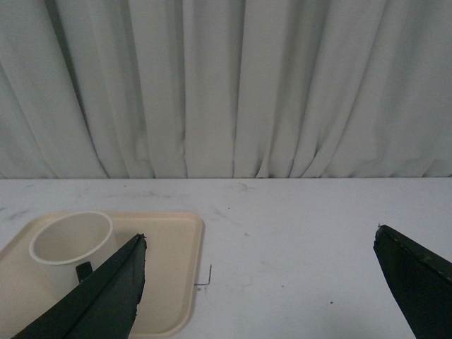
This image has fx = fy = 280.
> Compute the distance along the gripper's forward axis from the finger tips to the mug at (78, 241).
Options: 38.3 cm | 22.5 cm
22.5 cm
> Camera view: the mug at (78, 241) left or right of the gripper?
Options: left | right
left
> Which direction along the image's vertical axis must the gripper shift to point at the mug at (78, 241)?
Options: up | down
down
